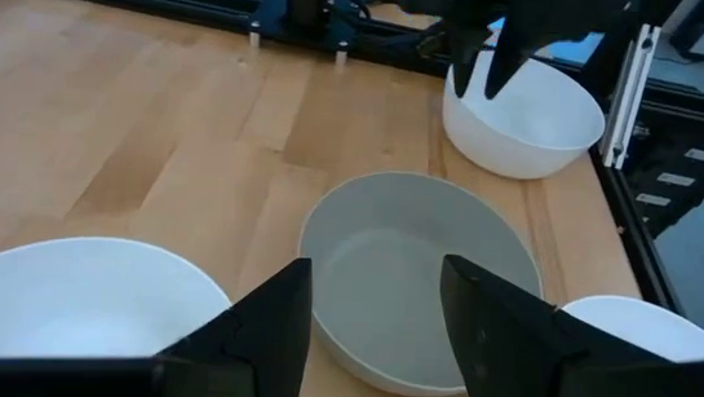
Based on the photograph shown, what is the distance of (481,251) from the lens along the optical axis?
32.6 cm

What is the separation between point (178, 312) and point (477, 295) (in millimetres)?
196

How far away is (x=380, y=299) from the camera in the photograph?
303 mm

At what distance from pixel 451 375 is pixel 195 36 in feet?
1.461

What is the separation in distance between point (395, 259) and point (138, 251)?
0.185 m

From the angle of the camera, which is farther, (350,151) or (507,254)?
(350,151)

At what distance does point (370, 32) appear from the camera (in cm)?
52.6

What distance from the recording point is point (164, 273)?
0.736 ft

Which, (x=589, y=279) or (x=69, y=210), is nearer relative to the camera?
(x=69, y=210)

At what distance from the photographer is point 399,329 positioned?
291 millimetres

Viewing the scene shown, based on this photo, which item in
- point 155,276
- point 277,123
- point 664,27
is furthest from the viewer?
point 664,27

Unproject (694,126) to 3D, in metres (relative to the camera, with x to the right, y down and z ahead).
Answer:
(0.426, -0.090, 0.535)

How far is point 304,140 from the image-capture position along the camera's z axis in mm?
404

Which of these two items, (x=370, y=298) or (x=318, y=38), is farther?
(x=318, y=38)

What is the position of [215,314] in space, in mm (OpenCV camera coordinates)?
(-72, 61, 216)

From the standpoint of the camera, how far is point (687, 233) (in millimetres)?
1455

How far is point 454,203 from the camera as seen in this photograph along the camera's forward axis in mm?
326

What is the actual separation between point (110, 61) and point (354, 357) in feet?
1.303

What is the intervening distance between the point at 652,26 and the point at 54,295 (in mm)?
583

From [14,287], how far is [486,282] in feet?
0.751

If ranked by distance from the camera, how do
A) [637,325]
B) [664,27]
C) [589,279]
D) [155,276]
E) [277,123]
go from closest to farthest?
1. [155,276]
2. [637,325]
3. [589,279]
4. [277,123]
5. [664,27]

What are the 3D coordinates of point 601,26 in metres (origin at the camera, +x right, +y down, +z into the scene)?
(0.184, -0.127, 0.317)

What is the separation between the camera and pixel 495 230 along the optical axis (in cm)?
31.6
